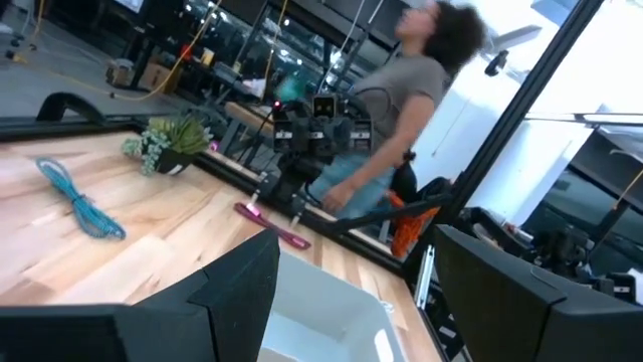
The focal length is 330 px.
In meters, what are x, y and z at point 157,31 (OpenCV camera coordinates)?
(-1.866, -1.699, 3.594)

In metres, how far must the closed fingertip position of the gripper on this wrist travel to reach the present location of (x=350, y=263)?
0.613

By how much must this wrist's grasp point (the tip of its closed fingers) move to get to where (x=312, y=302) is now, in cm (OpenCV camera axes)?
(-2.5, 12.7, 29.5)

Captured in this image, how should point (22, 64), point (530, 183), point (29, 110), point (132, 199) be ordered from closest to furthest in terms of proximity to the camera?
point (132, 199) < point (29, 110) < point (22, 64) < point (530, 183)

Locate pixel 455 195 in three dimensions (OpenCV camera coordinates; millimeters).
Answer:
(306, 27, 760)

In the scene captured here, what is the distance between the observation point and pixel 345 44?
421.2 cm

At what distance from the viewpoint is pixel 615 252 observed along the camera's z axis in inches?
171.49

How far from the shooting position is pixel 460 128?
13.630 ft

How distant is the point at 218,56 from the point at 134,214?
13.081ft

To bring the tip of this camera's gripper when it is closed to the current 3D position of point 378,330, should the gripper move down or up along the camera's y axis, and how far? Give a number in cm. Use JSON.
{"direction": "down", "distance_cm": 15.5}

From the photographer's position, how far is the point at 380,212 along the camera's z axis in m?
0.785

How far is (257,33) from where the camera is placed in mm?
4001

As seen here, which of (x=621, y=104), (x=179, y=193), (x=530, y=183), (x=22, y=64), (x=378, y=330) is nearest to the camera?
(x=378, y=330)

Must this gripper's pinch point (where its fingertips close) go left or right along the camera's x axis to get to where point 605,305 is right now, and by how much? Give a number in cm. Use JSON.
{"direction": "right", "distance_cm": 3.9}

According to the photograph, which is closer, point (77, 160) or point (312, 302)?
point (312, 302)

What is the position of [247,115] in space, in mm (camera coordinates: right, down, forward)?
(-453, -406, 1914)

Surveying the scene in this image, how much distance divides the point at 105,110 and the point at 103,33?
2190 millimetres

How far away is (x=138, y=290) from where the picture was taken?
12.91 inches

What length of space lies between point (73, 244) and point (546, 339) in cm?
40.9

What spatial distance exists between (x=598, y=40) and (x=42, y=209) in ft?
15.313

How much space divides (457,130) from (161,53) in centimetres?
379.8

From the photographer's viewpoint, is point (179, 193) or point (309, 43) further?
point (309, 43)

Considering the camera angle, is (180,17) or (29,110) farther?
(180,17)

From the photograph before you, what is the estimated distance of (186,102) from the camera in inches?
174.47

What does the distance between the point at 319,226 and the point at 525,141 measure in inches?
160.64

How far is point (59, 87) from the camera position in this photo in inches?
110.50

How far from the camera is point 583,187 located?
4.418 meters
